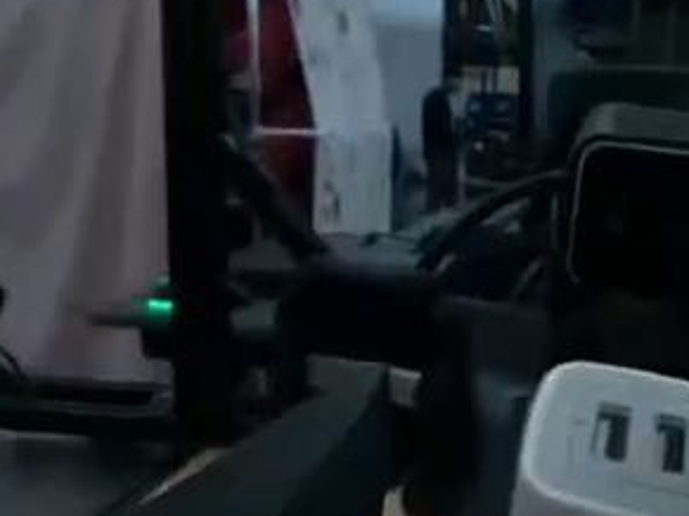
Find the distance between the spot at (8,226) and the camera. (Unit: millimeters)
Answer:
2201 millimeters
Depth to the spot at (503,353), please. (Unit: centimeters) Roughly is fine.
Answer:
18 centimeters
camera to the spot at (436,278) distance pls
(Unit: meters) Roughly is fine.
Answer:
0.21 meters
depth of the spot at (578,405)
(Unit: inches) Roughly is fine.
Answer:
4 inches
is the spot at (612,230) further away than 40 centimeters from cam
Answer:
no
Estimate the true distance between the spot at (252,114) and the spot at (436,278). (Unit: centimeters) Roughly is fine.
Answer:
194 centimeters
